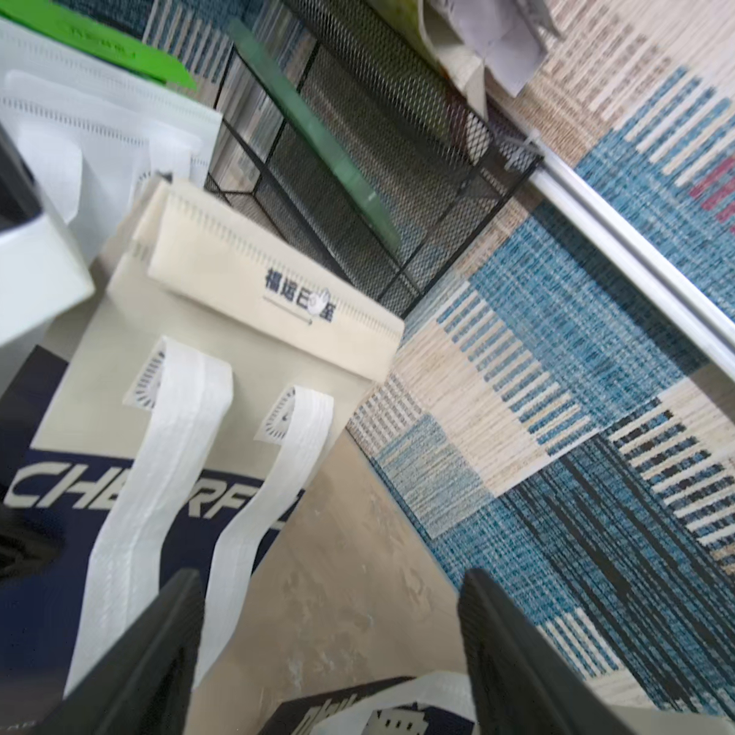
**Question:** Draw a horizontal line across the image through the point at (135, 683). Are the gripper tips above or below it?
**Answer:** above

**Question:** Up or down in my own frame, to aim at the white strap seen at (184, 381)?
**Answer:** up

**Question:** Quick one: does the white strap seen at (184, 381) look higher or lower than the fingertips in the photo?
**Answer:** higher

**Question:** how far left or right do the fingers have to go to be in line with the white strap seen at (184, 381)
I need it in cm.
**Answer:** 4.7 centimetres left

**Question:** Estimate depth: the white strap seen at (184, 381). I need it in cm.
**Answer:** about 13.1 centimetres

